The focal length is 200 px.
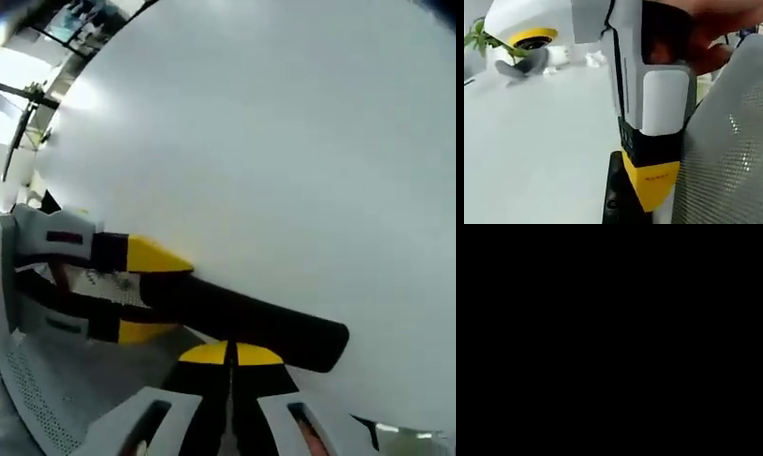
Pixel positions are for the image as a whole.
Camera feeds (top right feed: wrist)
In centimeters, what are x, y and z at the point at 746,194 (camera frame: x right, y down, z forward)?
(9.1, 5.0, 10.4)

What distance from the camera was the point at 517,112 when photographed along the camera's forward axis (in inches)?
13.52

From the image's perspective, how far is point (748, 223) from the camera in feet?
0.290

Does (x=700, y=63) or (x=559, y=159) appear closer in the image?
(x=700, y=63)

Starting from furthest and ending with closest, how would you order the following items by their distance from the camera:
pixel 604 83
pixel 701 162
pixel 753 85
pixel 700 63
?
1. pixel 604 83
2. pixel 701 162
3. pixel 753 85
4. pixel 700 63

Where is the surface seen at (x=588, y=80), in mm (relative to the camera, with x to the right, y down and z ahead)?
(-59, -77, 462)

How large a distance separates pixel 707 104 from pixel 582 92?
247 millimetres

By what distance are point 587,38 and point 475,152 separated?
24.0cm

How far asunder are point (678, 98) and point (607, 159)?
14.0 cm

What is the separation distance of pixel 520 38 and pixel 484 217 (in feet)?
0.527

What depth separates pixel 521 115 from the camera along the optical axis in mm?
324

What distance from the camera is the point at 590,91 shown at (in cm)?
39.1

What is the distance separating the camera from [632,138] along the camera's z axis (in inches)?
3.76

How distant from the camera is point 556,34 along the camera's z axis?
0.101m

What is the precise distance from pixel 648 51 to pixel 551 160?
17.2 centimetres

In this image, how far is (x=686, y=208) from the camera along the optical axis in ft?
0.502

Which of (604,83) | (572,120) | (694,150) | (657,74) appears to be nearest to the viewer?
(657,74)

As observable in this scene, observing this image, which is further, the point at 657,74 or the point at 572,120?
the point at 572,120

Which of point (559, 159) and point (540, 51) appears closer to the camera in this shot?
point (559, 159)

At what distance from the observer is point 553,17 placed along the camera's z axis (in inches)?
3.34

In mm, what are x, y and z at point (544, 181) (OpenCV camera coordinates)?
(-70, 65, 181)

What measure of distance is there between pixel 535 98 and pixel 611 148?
0.243m

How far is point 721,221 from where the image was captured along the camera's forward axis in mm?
110
